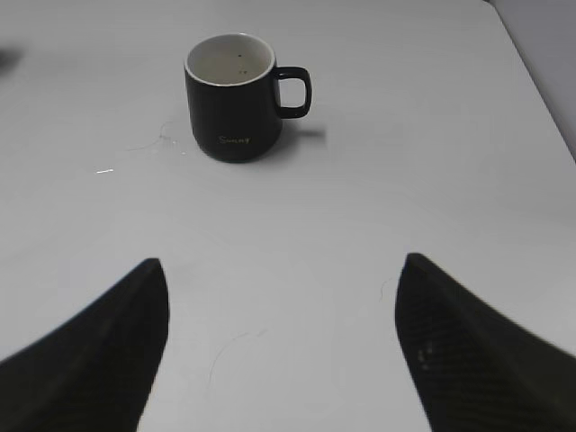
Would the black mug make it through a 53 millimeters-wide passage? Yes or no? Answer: No.
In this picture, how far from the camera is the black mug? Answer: About 368 millimeters.
